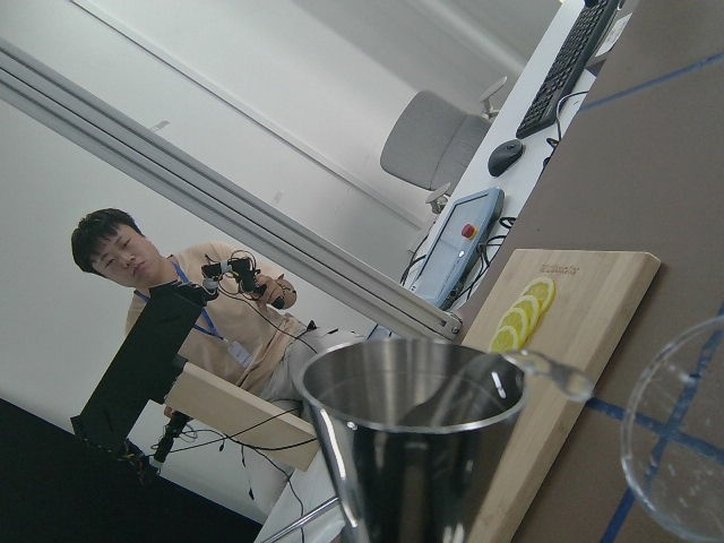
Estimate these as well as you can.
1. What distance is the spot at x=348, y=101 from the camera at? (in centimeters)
269.2cm
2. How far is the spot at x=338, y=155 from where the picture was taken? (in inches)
105.6in
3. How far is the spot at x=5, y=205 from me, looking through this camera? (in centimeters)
232.4cm
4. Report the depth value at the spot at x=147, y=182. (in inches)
25.6in
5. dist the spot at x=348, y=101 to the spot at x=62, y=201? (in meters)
1.439m
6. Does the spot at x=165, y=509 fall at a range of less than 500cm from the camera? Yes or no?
yes
